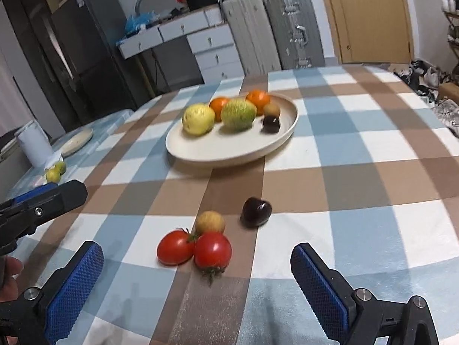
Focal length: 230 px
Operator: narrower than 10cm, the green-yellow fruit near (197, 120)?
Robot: Yes
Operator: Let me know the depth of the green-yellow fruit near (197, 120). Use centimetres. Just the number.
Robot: 33.6
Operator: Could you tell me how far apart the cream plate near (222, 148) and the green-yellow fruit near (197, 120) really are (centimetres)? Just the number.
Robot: 6.0
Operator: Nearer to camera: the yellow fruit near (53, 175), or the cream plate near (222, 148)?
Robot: cream plate
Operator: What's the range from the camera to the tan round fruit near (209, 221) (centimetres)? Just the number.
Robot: 19.5
